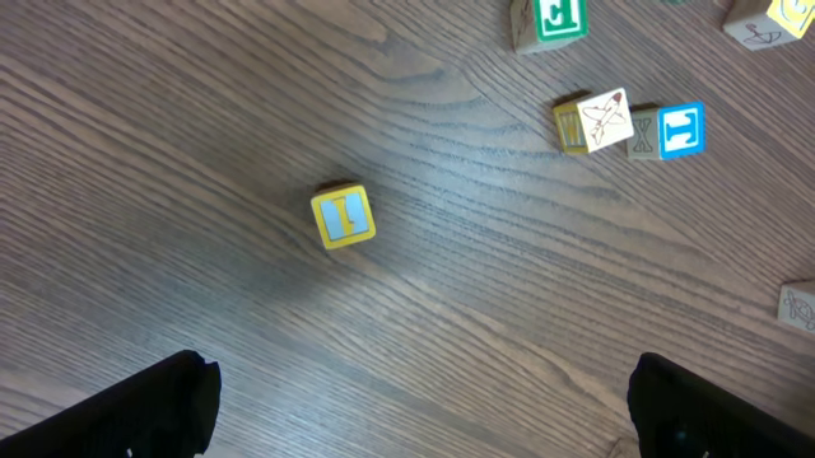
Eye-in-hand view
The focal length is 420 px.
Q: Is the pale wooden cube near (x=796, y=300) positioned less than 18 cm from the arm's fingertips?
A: Nope.
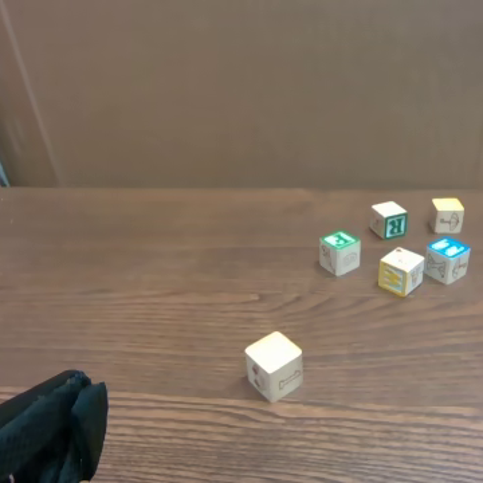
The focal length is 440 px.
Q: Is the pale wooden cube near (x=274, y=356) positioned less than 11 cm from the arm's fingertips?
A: Nope.
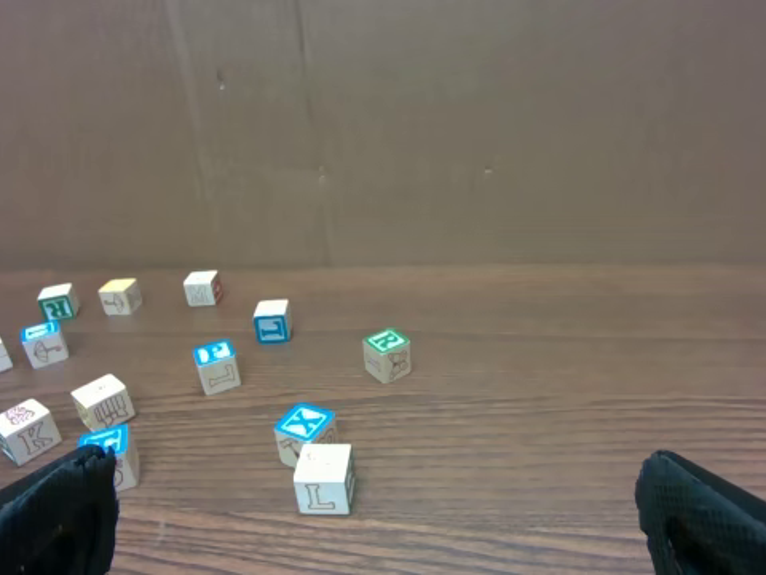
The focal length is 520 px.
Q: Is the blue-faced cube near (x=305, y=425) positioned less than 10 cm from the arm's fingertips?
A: Nope.
